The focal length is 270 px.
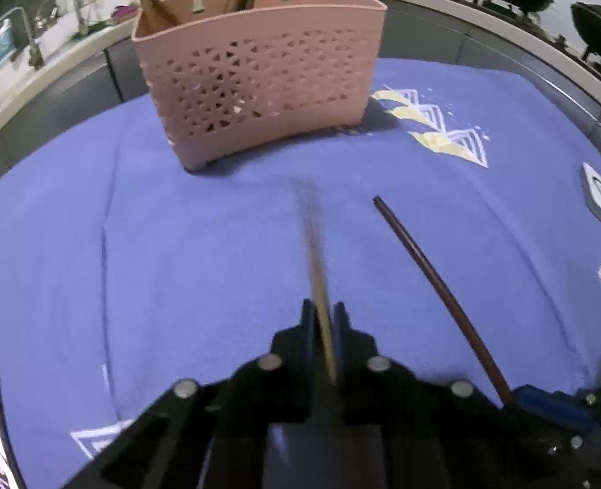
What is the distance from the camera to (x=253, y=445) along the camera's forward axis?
5.0cm

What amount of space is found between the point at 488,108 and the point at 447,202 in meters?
0.213

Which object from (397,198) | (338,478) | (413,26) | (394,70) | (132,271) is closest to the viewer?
(338,478)

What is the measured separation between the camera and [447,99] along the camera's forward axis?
0.819ft

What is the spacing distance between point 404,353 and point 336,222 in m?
0.081

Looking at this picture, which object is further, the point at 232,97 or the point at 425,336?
the point at 232,97

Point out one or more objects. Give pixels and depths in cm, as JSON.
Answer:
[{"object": "brown chopstick", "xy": [312, 243], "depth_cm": 14.7}, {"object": "blue patterned cloth", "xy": [141, 256], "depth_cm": 14.4}, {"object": "pink perforated basket", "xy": [260, 79], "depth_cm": 14.4}]

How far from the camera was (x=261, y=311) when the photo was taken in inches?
5.05

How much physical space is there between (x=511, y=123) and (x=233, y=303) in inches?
13.99

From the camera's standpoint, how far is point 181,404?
0.063 m

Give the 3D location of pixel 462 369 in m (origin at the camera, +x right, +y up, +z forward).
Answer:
(0.081, -0.063, 0.108)

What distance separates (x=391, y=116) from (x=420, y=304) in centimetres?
17.3

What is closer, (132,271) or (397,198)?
(132,271)

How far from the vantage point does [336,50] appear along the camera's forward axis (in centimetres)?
14.3

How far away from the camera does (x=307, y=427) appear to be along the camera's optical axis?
0.329 ft

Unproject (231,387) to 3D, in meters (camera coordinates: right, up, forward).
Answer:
(-0.021, -0.042, 0.070)

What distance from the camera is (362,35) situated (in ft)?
0.449

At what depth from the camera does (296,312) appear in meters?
0.128
